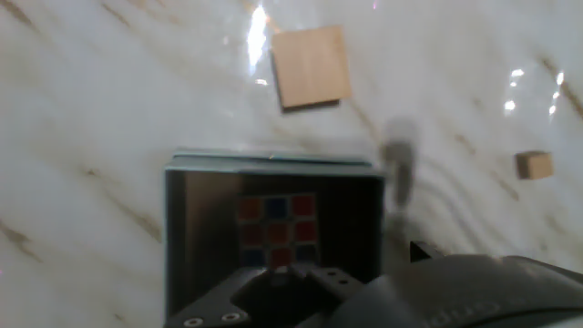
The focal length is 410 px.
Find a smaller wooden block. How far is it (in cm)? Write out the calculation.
Location: (533, 160)
Opposite edges: (533, 152), (536, 179)
Size in the image = √((536 − 533)² + (179 − 152)²) = 27 px
Actual size ≈ 2.3 cm
Depth = focal length × actual size ÷ size in the image = 410 × 2.3 ÷ 27 = 34.9 cm
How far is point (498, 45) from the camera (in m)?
0.34
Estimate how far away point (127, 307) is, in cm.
34.6
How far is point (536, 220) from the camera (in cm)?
37.0
